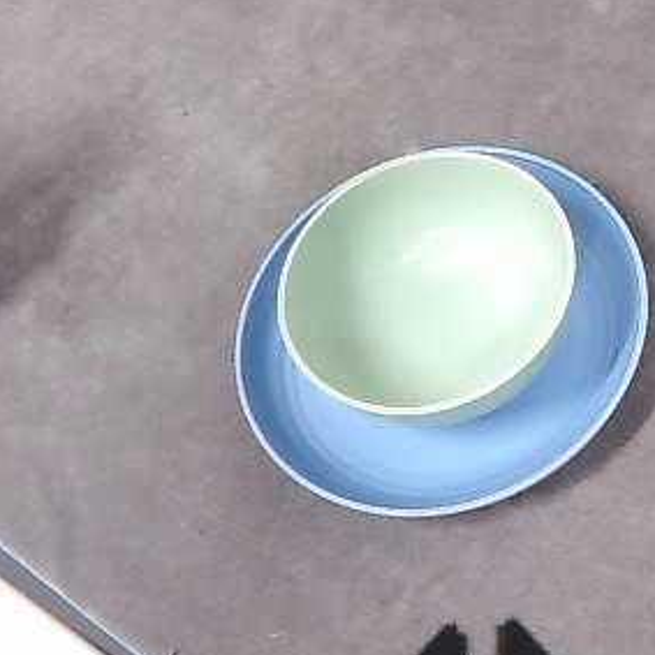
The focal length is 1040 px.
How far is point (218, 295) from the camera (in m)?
0.56
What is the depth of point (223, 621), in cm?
47.3
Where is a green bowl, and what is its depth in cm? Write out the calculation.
Location: (424, 285)
Opposite edges: (366, 407), (490, 159)
Span in the image = √((490 - 366)² + (407 - 159)²) = 277 px
Physical span ≈ 12.8 cm
Depth = focal length × physical span / span in the image = 1040 × 12.8 / 277 = 48.1 cm
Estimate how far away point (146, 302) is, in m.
0.56
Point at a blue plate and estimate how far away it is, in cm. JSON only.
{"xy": [373, 464], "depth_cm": 48.4}
